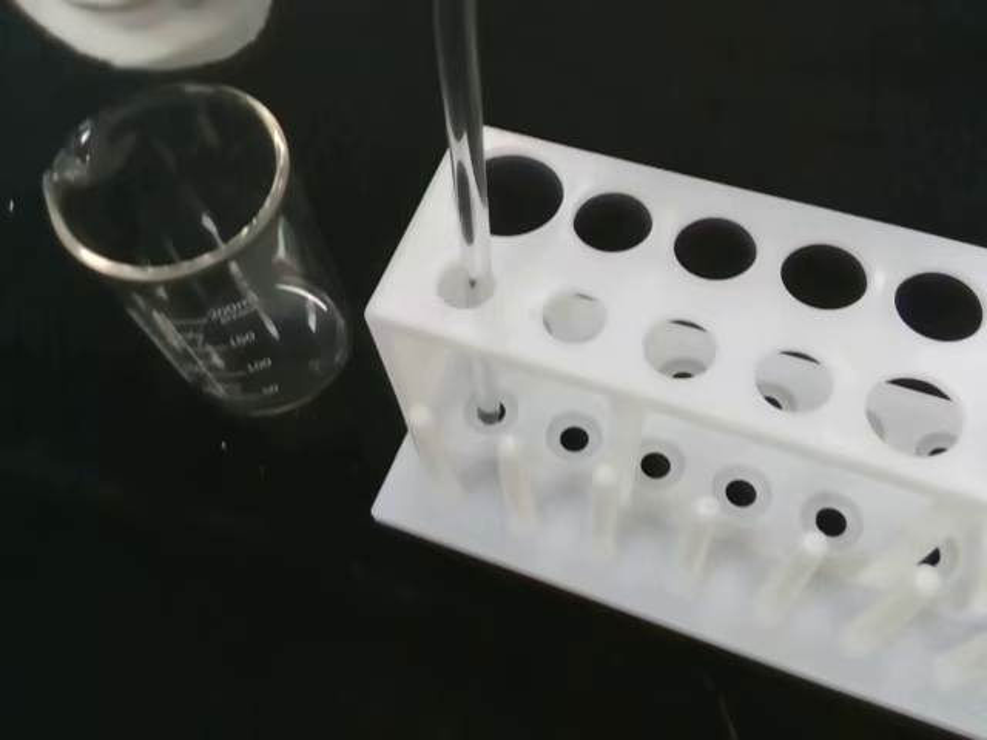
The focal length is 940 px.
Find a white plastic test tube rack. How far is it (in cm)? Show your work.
Pixel: (707, 461)
Edge pixels: (652, 620), (759, 194)
Size in pixels = sqrt((759 - 652)**2 + (620 - 194)**2) = 439 px
Physical size ~ 13.1 cm
Depth = focal length * physical size / size in pixels = 940 * 13.1 / 439 = 28.1 cm
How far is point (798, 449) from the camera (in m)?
0.226
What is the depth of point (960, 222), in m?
0.351
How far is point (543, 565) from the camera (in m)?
0.299
